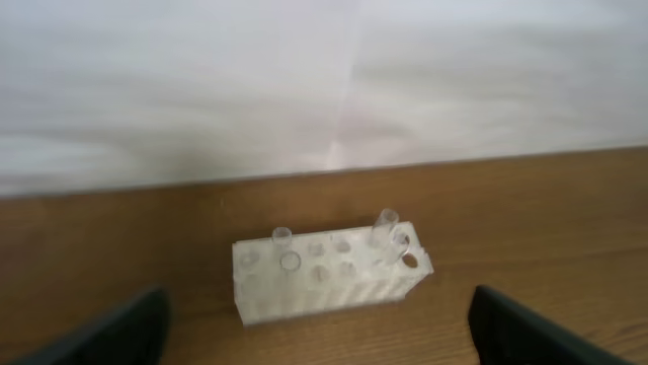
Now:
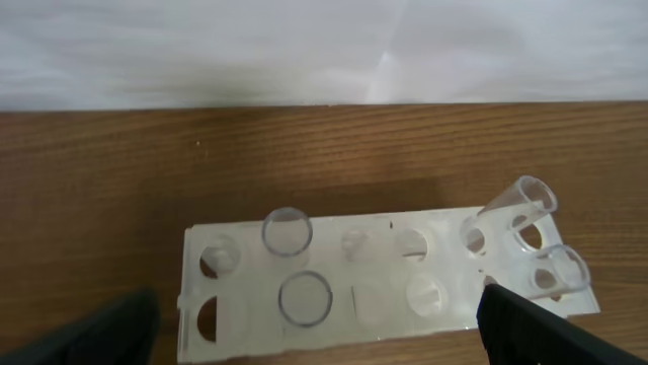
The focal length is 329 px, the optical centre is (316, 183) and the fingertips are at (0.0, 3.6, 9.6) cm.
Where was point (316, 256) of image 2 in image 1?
[296, 253]
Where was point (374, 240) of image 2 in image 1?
[324, 245]
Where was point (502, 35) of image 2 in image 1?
[400, 127]
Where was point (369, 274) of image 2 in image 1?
[321, 261]
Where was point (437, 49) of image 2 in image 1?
[364, 137]
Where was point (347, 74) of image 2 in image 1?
[312, 154]
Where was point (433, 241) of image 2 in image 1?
[353, 244]
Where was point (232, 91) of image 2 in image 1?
[240, 168]
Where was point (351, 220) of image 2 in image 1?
[313, 235]
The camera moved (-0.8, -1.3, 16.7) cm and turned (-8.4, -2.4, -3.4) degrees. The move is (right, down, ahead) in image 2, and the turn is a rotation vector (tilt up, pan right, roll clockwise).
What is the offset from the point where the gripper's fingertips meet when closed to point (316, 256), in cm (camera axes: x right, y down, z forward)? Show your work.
Match in image 1: (296, 253)
Lens distortion: small
With the camera's turn undone = (296, 253) rotated by (8.4, 2.4, 3.4) degrees = (307, 203)
Disparity in y = 203 − 256 = -53 px
Pixels from centre = 203 − 183 = 20 px
Depth = (focal length × move down − pixels from centre × move ahead) / disparity = (329 × (-1.3) − 20 × 16.7) / (-53) = (-427.7 − 334) / (-53) = -761.7 / (-53) = 14.4 cm
Right of the camera = (x − centre x) × depth / focal length = (316 − 316) × 14.4 / 329 = 0.0 cm
Down from the camera = (y − centre y) × depth / focal length = (256 − 183) × 14.4 / 329 = 3.2 cm
Offset = (right, down, depth) − fingertips = (0.0, 3.2, 14.4) − (0.0, 3.6, 9.6) = (0.0, -0.4, 4.8) cm
Would closing now pinch that exact spot? no
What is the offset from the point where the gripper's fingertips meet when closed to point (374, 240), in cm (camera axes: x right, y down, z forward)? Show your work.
Match in image 1: (324, 245)
Lens distortion: small
With the camera's turn undone = (324, 245) rotated by (8.4, 2.4, 3.4) degrees = (335, 197)
Disparity in y = 197 − 240 = -43 px
Pixels from centre = 197 − 183 = 14 px
Depth = (focal length × move down − pixels from centre × move ahead) / disparity = (329 × (-1.3) − 14 × 16.7) / (-43) = (-427.7 − 233.8) / (-43) = -661.5 / (-43) = 15.4 cm
Right of the camera = (x − centre x) × depth / focal length = (374 − 316) × 15.4 / 329 = 2.7 cm
Down from the camera = (y − centre y) × depth / focal length = (240 − 183) × 15.4 / 329 = 2.7 cm
Offset = (right, down, depth) − fingertips = (2.7, 2.7, 15.4) − (0.0, 3.6, 9.6) = (2.7, -0.9, 5.8) cm
Would closing now pinch that exact spot? no
